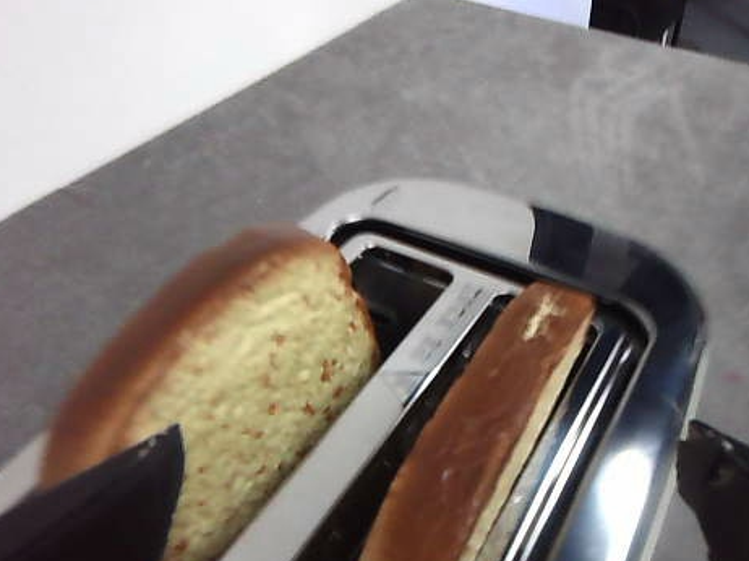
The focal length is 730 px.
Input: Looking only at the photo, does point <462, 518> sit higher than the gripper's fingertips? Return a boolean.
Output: False.
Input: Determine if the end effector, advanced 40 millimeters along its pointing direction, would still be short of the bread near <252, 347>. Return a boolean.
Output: true
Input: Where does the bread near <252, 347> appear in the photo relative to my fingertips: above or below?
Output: The bread near <252, 347> appears above the fingertips in the photo.
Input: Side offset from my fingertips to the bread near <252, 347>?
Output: Best guess: 5.0 centimeters left.
